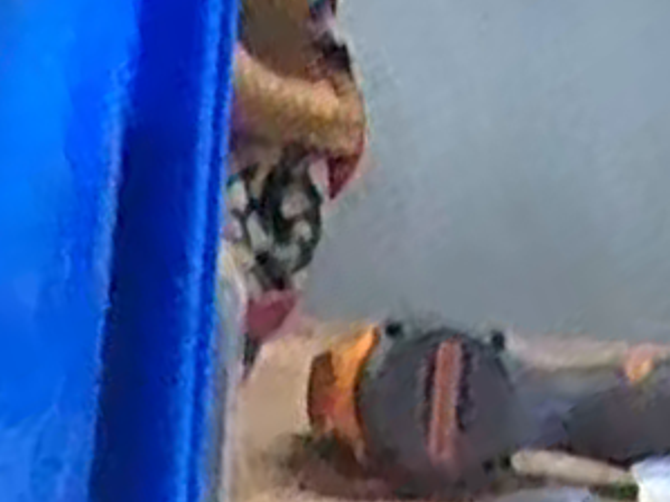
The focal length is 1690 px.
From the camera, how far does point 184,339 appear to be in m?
0.375

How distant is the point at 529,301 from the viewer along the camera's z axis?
1.622m

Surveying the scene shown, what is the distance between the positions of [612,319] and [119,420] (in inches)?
50.35

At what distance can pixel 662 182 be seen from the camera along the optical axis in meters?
1.423

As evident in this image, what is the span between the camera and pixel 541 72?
149.1 cm

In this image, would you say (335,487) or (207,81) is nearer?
(207,81)

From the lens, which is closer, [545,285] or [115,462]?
[115,462]

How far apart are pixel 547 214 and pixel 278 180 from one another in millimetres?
955

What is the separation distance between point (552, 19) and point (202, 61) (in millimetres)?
1122

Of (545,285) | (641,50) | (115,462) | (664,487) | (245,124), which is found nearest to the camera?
(115,462)

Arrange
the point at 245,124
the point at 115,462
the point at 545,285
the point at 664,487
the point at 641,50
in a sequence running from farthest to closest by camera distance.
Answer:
the point at 545,285, the point at 641,50, the point at 245,124, the point at 664,487, the point at 115,462

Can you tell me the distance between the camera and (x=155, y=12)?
36.1cm

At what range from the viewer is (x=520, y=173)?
153.6 cm

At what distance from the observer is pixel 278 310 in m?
0.596

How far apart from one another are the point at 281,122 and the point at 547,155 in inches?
36.35

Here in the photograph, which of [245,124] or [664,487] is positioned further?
[245,124]

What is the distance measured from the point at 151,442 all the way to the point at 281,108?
10.02 inches

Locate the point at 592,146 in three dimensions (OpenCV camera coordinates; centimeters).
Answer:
(22.1, -9.0, 145.1)

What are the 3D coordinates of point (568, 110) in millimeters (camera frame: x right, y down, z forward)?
(201, -121, 1460)

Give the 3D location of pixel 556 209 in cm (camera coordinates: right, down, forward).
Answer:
(20.1, -3.8, 152.9)

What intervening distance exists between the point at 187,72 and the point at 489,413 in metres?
0.234

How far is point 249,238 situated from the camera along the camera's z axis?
1.995 ft

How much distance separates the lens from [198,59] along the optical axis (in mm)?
366
